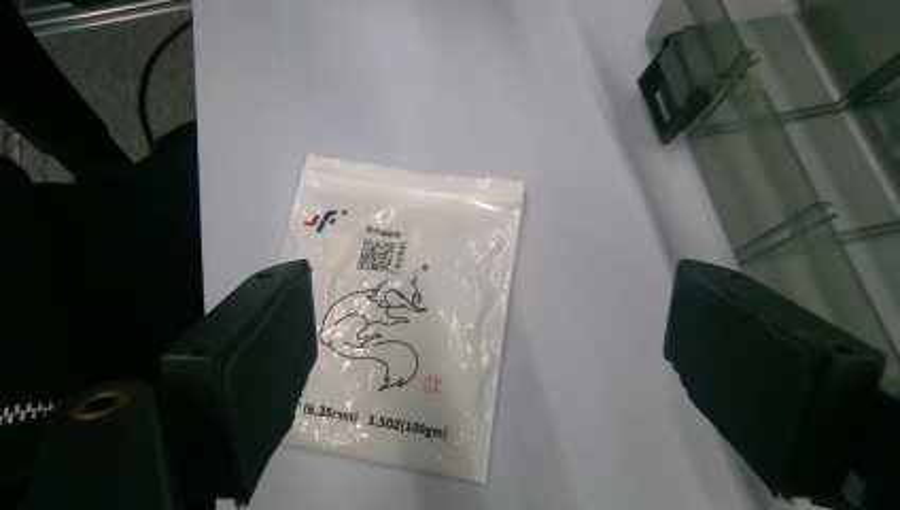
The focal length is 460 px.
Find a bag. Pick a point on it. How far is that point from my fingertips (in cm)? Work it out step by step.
Where the fingertips would meet: pixel (485, 281), depth ≈ 11.2 cm
Bag: pixel (404, 236), depth ≈ 15.7 cm
Ahead = object depth − fingertip depth = 15.7 − 11.2 = 4.5 cm
Right of the fingertips ≈ -2.4 cm
Down from the fingertips ≈ -1.3 cm
Distance = √(ahead² + right² + down²) = √(4.5² + (-2.4)² + (-1.3)²) = 5.3 cm
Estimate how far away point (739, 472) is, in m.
0.135
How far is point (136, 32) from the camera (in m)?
0.980
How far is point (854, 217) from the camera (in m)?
0.156
